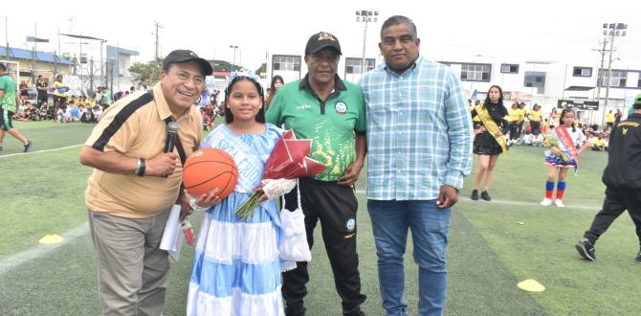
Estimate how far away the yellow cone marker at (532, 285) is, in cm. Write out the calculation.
Edges: (516, 284), (545, 288)
Physical size parallel to the image plane ≈ 25.2 cm
Size in pixels = sqrt((545 - 516)^2 + (288 - 284)^2) = 29 px
Focal length ≈ 460 px
Depth = focal length * physical size / size in pixels = 460 * 25.2 / 29 = 399.7 cm
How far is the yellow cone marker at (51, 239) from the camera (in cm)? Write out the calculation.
Edges: (38, 241), (63, 237)
Physical size parallel to the image plane ≈ 24.7 cm
Size in pixels = sqrt((63 - 38)^2 + (241 - 237)^2) = 25 px
Depth = focal length * physical size / size in pixels = 460 * 24.7 / 25 = 454.5 cm
